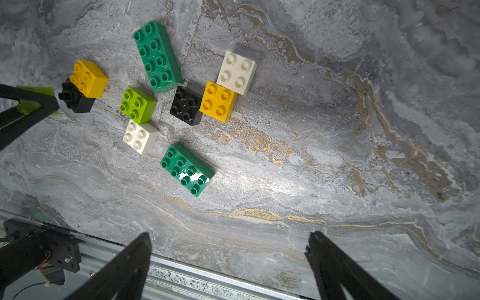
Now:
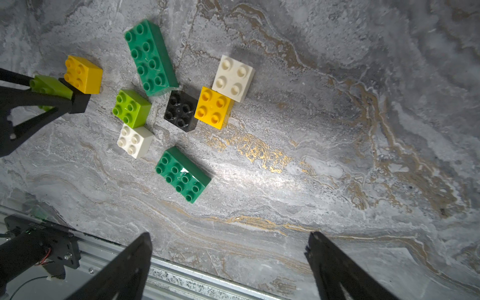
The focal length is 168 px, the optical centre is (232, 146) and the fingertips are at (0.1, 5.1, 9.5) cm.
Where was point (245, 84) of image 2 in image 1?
[248, 78]
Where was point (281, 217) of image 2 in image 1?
[285, 208]
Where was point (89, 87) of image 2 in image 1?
[93, 92]
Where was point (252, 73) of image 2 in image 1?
[254, 67]
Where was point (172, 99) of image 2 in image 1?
[178, 94]
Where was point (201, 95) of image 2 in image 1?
[207, 89]
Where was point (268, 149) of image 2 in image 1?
[270, 141]
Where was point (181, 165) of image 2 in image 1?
[186, 159]
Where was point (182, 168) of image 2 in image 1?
[188, 162]
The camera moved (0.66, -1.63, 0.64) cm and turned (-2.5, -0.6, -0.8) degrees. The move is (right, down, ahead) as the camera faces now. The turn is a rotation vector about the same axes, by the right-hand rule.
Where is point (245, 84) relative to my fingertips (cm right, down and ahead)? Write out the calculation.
Same point in image 1: (248, 78)
Lens distortion: small
With the camera's turn undone = (248, 78) rotated by (2.5, 0.6, 0.8) degrees = (251, 69)
Parallax in y = 69 − 84 = -15 px
Pixels from centre = 69 − 146 = -77 px
Depth = (focal length × move down − pixels from centre × move ahead) ÷ parallax = (168 × (-1.63) − (-77) × 0.64) ÷ (-15) = (-273.84 − (-49.28)) ÷ (-15) = -224.56 ÷ (-15) = 15.0 cm
Right of the camera ≈ 1.1 cm
Down from the camera ≈ -5.2 cm
Offset = (right, down, depth) − fingertips = (1.1, -5.2, 15.0) − (0.1, 5.1, 9.5) = (1.0, -10.3, 5.5) cm
Between the fingers? no
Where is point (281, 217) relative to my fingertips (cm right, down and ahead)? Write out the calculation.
Same point in image 1: (285, 208)
Lens distortion: small
With the camera's turn undone = (285, 208) rotated by (2.5, 0.6, 0.8) degrees = (285, 201)
Parallax in y = 201 − 217 = -16 px
Pixels from centre = 201 − 146 = 55 px
Depth = (focal length × move down − pixels from centre × move ahead) ÷ parallax = (168 × (-1.63) − 55 × 0.64) ÷ (-16) = (-273.84 − 35.2) ÷ (-16) = -309.04 ÷ (-16) = 19.3 cm
Right of the camera ≈ 5.6 cm
Down from the camera ≈ 7.6 cm
Offset = (right, down, depth) − fingertips = (5.6, 7.6, 19.3) − (0.1, 5.1, 9.5) = (5.5, 2.5, 9.8) cm
Between the fingers? no
